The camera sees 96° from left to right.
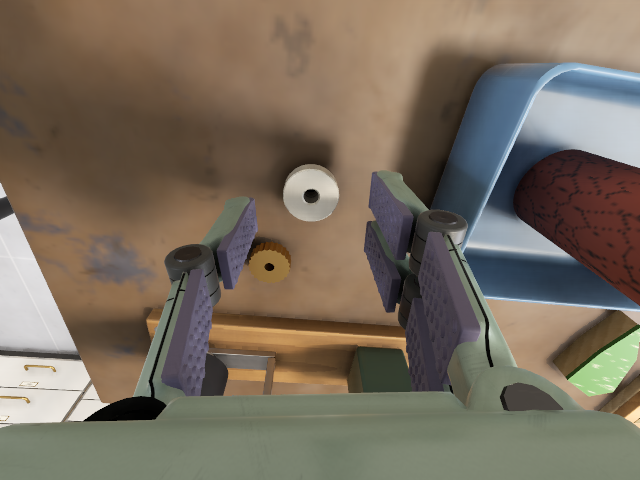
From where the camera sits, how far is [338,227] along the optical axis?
0.20m

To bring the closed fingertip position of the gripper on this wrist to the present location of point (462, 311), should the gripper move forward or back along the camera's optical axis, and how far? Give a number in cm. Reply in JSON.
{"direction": "back", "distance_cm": 7.4}

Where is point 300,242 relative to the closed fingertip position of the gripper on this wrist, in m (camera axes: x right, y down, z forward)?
(-0.010, 0.006, 0.070)

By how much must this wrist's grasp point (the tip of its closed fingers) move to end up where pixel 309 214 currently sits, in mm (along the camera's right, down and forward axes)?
(-3, -10, 38)

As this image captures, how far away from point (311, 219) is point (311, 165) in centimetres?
3.1

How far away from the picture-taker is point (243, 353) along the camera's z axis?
0.23 m

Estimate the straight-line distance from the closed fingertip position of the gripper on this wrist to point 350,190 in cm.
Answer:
6.2

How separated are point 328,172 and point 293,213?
0.102 feet

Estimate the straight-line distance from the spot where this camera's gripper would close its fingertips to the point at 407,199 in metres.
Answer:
0.04

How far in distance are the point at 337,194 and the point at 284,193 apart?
0.098 feet

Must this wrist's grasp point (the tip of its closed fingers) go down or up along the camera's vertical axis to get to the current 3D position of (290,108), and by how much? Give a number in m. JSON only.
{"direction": "up", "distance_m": 0.067}

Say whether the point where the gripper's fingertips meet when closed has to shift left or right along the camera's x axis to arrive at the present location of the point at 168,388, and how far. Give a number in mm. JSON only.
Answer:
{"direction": "left", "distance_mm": 28}

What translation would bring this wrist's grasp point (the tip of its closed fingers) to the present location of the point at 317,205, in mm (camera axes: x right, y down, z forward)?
(2, -15, 35)

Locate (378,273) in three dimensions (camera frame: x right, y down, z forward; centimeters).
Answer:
(2.5, 1.5, 12.4)

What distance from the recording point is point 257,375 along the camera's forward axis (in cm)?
25.4

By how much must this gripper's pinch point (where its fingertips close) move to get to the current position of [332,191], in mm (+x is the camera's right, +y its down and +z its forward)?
(11, -23, 31)

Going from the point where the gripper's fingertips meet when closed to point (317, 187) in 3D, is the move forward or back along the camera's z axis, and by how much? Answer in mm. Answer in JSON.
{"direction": "forward", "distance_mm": 29}

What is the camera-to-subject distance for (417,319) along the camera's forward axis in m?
0.09

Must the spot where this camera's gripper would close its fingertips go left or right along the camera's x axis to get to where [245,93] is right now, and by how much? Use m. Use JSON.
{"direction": "left", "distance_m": 0.036}

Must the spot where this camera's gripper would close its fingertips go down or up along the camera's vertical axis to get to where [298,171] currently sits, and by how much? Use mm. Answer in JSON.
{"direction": "up", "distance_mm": 33}
